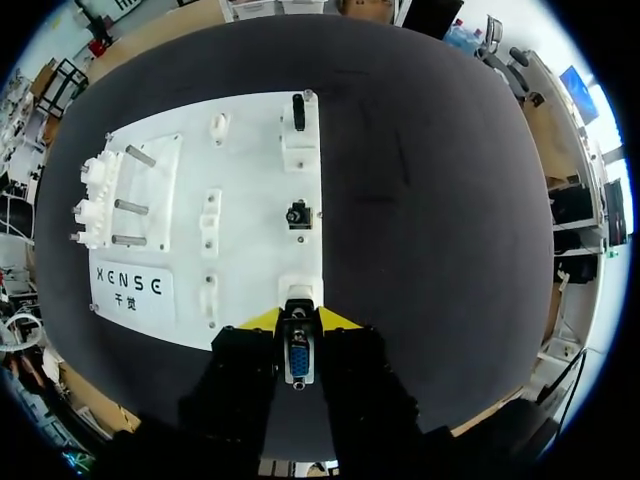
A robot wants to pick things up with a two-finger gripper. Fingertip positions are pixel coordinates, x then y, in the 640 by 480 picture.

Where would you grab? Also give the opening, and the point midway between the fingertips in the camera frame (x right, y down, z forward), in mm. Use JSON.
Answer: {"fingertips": [[270, 121], [324, 133]], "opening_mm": 45, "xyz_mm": [-9, -85, 152]}

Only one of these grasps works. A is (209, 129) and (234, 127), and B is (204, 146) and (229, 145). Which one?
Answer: A

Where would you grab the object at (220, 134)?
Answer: [[205, 131], [237, 127]]

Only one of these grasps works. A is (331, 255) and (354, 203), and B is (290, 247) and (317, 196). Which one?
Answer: B

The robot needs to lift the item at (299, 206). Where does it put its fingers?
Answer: [[274, 218], [324, 218]]

